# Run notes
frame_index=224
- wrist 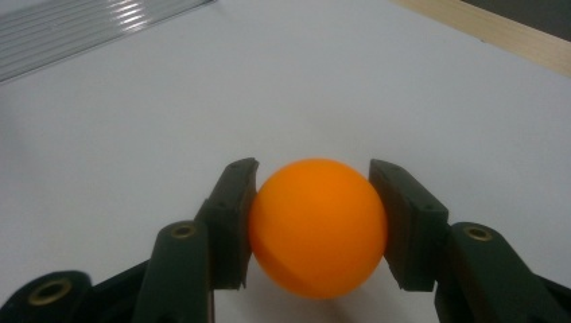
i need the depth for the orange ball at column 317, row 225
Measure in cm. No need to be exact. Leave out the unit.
6
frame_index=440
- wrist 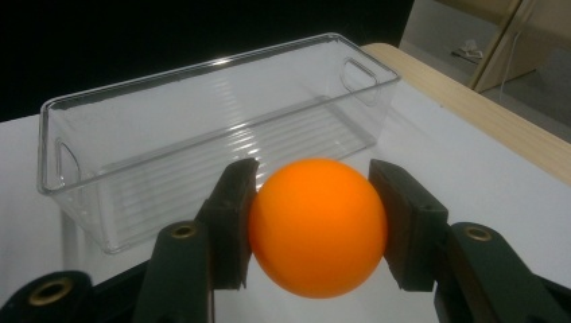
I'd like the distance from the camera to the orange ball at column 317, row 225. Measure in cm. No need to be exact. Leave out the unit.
6
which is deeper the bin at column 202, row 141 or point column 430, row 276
bin at column 202, row 141
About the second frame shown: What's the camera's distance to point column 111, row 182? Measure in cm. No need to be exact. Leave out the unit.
17
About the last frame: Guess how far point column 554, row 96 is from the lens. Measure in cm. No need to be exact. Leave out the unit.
150
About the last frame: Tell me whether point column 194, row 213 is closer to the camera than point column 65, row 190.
no
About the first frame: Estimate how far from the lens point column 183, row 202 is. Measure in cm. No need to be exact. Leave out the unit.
14
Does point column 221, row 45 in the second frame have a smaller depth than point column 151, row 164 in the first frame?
no
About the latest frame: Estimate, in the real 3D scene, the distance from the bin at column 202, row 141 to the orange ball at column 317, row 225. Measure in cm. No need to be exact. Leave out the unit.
14
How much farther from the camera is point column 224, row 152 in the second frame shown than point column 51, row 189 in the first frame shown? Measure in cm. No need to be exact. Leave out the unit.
5
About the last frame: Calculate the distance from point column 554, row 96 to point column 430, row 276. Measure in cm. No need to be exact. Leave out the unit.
201
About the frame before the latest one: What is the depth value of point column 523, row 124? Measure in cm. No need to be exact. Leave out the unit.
17
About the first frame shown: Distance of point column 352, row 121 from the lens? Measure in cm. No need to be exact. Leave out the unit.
17
